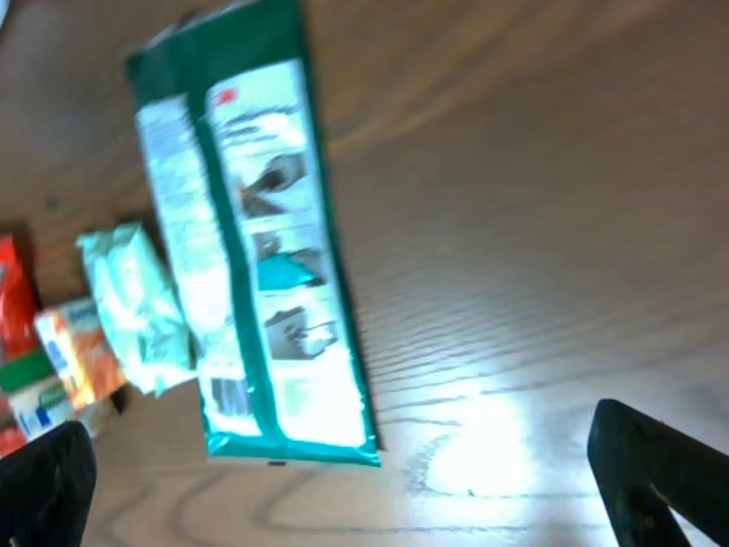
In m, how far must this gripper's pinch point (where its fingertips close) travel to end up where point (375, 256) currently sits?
0.215

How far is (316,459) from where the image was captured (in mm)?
347

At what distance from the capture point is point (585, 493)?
0.964 ft

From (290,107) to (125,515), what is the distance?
1.316 feet

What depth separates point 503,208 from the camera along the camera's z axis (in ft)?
0.897

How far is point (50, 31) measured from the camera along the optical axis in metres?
0.347

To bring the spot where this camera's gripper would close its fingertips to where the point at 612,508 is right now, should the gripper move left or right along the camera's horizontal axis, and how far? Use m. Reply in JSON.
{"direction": "right", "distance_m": 0.052}

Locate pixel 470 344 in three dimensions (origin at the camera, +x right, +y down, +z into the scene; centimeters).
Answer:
(6.2, 4.2, 29.7)

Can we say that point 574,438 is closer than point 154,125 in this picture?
Yes

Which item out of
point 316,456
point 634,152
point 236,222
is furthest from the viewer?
point 316,456

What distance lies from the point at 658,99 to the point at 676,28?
1.21 inches

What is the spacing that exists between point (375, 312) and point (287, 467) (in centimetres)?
14.5

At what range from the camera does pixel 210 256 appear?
0.331 m

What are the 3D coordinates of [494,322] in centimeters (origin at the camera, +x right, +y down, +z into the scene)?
(7.4, 2.8, 28.9)

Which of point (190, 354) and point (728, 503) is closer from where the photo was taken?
point (728, 503)

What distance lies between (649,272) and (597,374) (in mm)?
61

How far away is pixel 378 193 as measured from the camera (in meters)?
0.294

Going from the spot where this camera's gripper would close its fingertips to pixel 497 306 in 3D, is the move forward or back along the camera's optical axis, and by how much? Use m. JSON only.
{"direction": "forward", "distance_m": 0.192}

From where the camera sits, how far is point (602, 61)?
0.244m

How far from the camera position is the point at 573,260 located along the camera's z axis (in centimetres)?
26.8

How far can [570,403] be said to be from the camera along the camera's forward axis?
0.285m

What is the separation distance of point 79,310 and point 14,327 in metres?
0.093

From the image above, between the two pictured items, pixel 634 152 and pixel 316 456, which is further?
pixel 316 456

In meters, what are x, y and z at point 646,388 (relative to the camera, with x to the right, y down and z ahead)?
(0.148, 0.061, 0.271)

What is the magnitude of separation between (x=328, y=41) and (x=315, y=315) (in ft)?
0.533

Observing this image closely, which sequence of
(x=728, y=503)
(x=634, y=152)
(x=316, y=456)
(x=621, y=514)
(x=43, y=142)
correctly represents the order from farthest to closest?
(x=43, y=142) → (x=316, y=456) → (x=634, y=152) → (x=621, y=514) → (x=728, y=503)

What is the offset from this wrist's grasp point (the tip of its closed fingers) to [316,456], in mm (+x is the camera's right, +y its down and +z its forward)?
(-27, 94, 251)
